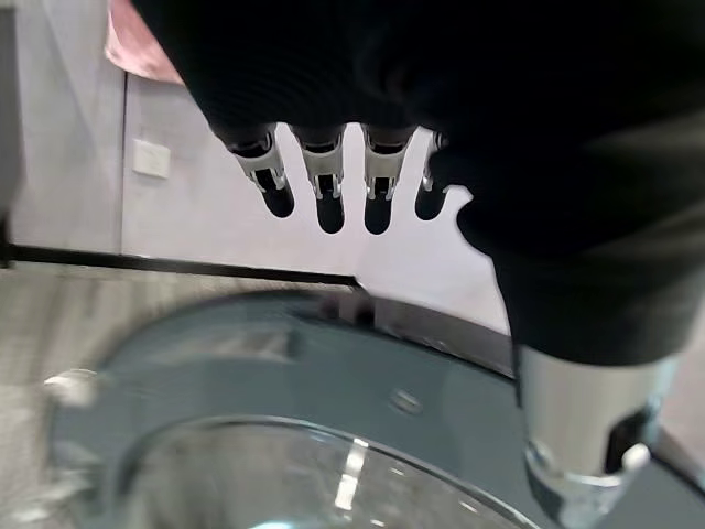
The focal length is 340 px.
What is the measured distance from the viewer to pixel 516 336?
8.1 centimetres

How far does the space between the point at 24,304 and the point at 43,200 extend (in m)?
0.255

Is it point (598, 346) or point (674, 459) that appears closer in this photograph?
point (598, 346)

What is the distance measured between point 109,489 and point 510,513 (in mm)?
228

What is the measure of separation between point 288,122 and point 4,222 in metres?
1.078

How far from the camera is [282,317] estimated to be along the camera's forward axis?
146 mm

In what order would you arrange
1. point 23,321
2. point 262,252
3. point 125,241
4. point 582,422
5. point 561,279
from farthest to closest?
point 262,252
point 125,241
point 23,321
point 582,422
point 561,279

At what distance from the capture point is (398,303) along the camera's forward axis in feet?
0.455

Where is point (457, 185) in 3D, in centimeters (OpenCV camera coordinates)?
(1.9, -2.0, 6.8)

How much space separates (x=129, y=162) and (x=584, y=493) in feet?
3.276

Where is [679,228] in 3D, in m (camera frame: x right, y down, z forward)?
(0.047, -0.008, 0.050)

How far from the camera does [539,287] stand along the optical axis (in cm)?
6.5

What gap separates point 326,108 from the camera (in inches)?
2.63

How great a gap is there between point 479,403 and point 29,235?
109.0 cm

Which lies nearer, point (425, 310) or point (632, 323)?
point (632, 323)

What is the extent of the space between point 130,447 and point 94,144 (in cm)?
84.0

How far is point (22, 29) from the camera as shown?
64.0 cm

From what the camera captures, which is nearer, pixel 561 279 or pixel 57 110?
pixel 561 279

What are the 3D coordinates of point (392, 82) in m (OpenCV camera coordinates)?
(0.005, -0.031, 0.054)

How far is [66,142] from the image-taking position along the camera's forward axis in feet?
2.458

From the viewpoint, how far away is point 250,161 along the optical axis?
0.112 metres

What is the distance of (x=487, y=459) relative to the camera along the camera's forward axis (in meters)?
0.130

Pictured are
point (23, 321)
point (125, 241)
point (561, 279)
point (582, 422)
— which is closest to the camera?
point (561, 279)
